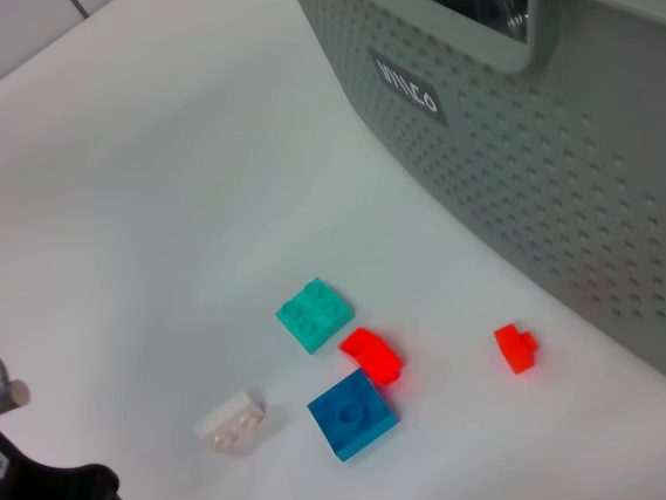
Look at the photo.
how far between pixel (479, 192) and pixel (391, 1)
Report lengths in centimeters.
about 10 centimeters
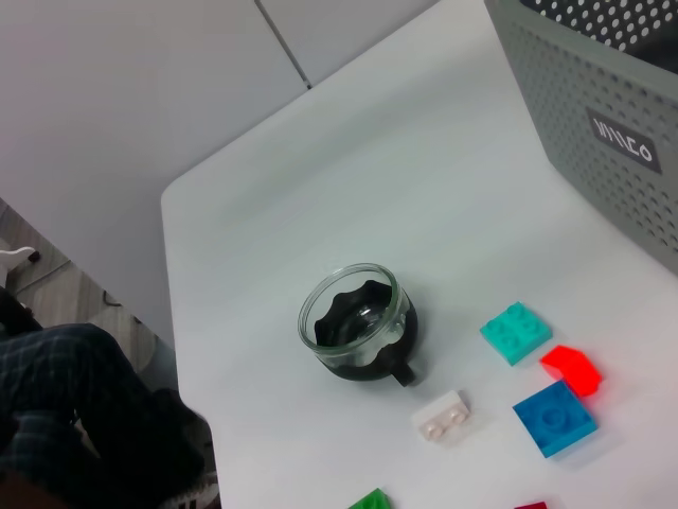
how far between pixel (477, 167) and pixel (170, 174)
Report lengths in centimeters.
about 44 centimeters
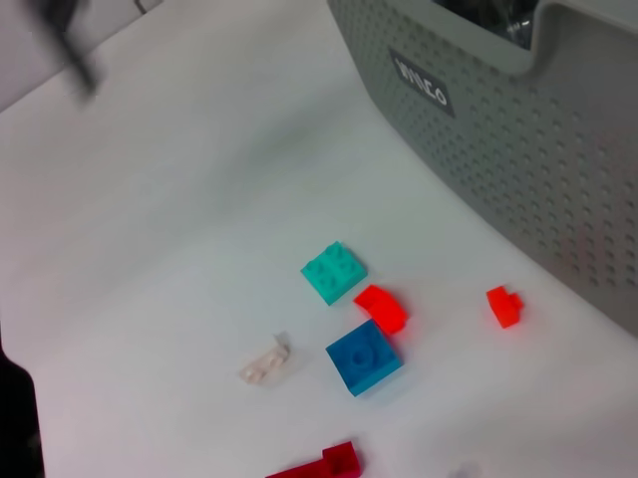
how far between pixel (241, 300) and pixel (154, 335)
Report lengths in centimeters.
about 7 centimeters
